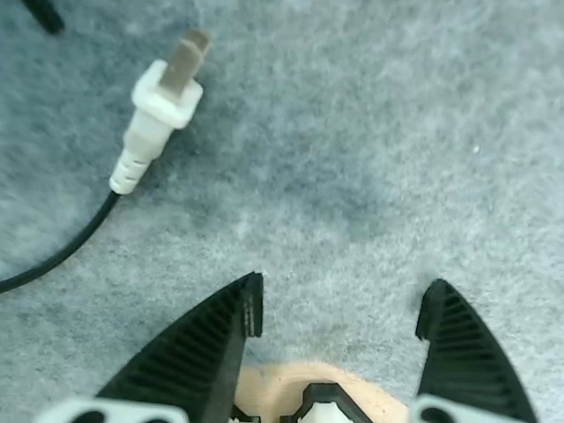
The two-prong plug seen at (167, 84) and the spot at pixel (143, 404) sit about 3 in from each other.
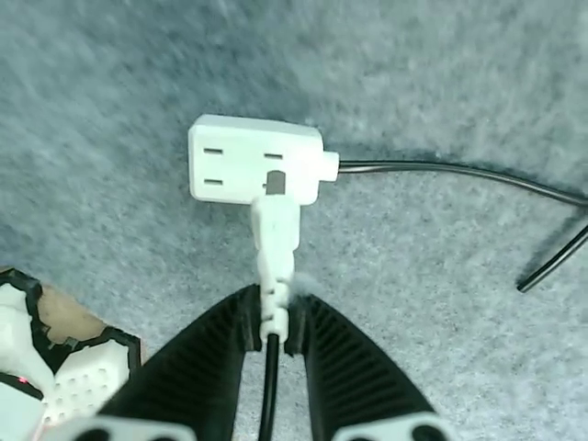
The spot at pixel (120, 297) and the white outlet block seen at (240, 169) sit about 4 in from each other.
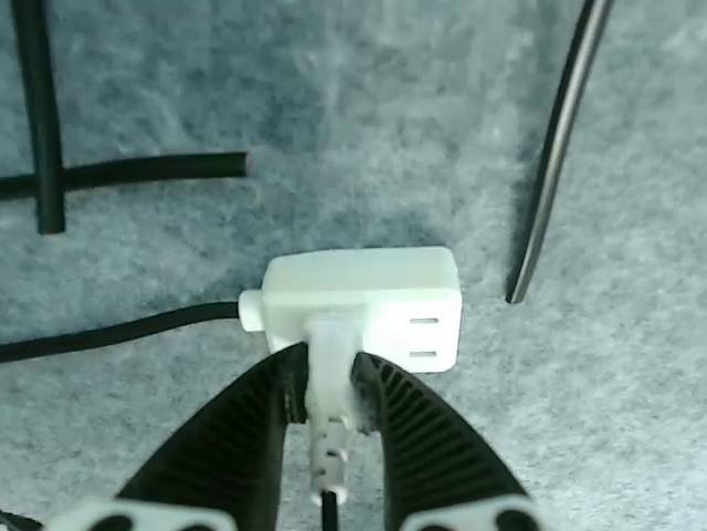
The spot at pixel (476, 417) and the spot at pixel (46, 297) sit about 6 in from each other.
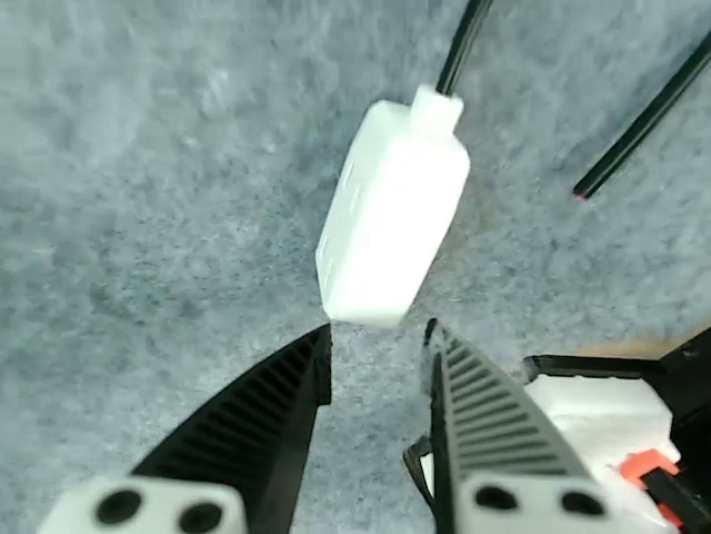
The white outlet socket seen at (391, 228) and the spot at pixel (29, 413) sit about 5 in from each other.
